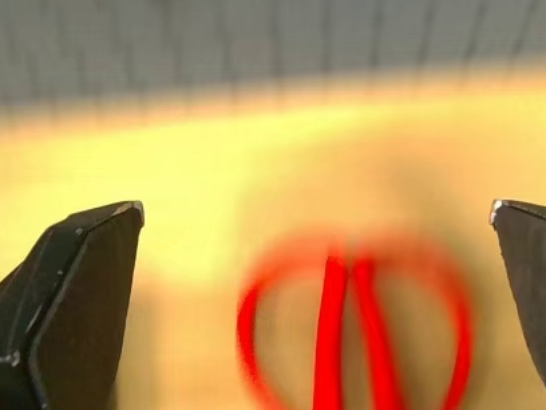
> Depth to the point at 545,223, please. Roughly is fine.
9 cm from the camera.
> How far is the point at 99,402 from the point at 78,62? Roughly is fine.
Just about 21 cm.
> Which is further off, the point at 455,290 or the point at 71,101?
Probably the point at 71,101.
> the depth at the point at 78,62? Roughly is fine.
Estimated at 25 cm.
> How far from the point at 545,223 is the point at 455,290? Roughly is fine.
Approximately 13 cm.
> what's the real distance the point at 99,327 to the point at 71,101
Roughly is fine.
About 22 cm, straight-line.
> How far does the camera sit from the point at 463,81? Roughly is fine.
I'd estimate 27 cm.
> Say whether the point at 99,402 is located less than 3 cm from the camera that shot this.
no
